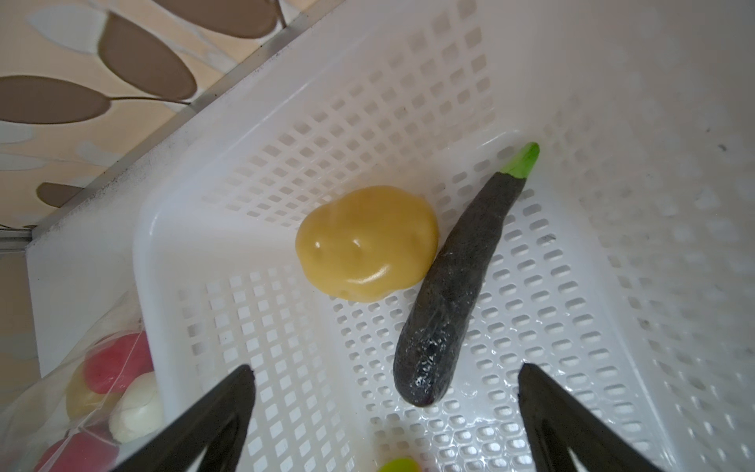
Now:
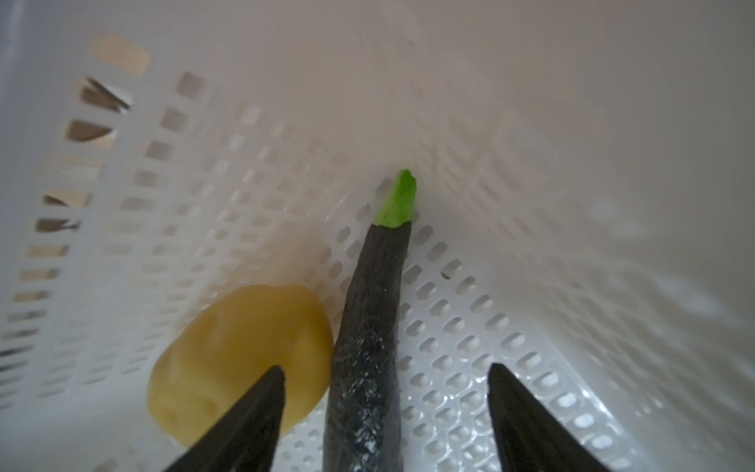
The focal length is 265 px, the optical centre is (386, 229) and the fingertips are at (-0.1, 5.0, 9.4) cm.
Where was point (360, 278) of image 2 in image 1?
[481, 204]
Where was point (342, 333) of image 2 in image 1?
[455, 237]
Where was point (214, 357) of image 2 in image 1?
[365, 219]
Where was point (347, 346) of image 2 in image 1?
[461, 245]
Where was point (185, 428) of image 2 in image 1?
[329, 264]
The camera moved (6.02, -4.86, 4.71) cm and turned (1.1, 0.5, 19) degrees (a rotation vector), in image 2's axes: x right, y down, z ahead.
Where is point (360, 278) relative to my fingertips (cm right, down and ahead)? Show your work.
Same point in image 1: (481, 204)
Lens distortion: small
Without the rotation = (481, 204) rotated by (-1.1, -0.5, -19) degrees = (466, 180)
Shift in x = 466 - 360 = 106 px
Pixels from centre = 466 - 386 = 80 px
Depth = (focal length * move right - pixels from centre * move ahead) / shift = (265 * 6.02 - 80 * 4.71) / 106 = (1595.3 - 376.8) / 106 = 1218.5 / 106 = 11.5 cm
Right of the camera = (x - centre x) * depth / focal length = (360 - 386) * 11.5 / 265 = -1.1 cm
Down from the camera = (y - centre y) * depth / focal length = (278 - 229) * 11.5 / 265 = 2.1 cm
From the fingertips = (right, down, depth) - fingertips = (-1.1, 2.1, 11.5) - (-0.1, 5.0, 9.4) = (-1.0, -2.9, 2.1) cm
Is that point where the fingertips would close? no
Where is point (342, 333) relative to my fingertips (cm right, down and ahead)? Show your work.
Same point in image 1: (455, 237)
Lens distortion: small
Without the rotation = (455, 237) rotated by (-1.1, -0.5, -19) degrees = (452, 220)
Shift in y = 220 - 333 = -113 px
Pixels from centre = 220 - 229 = -9 px
Depth = (focal length * move down - pixels from centre * move ahead) / shift = (265 * (-4.86) - (-9) * 4.71) / (-113) = (-1287.9 - (-42.39)) / (-113) = -1245.51 / (-113) = 11.0 cm
Right of the camera ~ -1.9 cm
Down from the camera ~ 4.1 cm
From the fingertips = (right, down, depth) - fingertips = (-1.9, 4.1, 11.0) - (-0.1, 5.0, 9.4) = (-1.8, -0.9, 1.6) cm
Is that point where the fingertips would close? no
